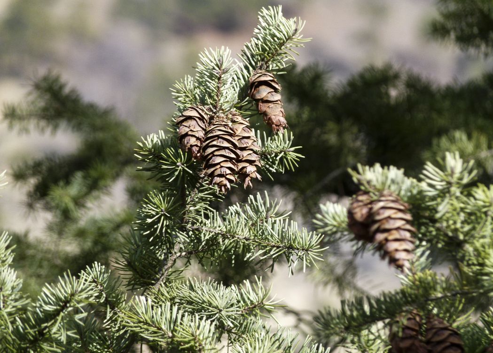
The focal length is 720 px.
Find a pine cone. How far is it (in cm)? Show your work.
Pixel: (392, 229)
Endpoints: (383, 192), (402, 268)
Apparent size = √((402 − 383)² + (268 − 192)²) = 78 px
True size ≈ 6.2 cm
Distance from the camera = focal length × true size / apparent size = 720 × 6.2 / 78 = 57.2 cm
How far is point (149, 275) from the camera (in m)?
0.508
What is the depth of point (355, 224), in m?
0.601
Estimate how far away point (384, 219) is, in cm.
57.5
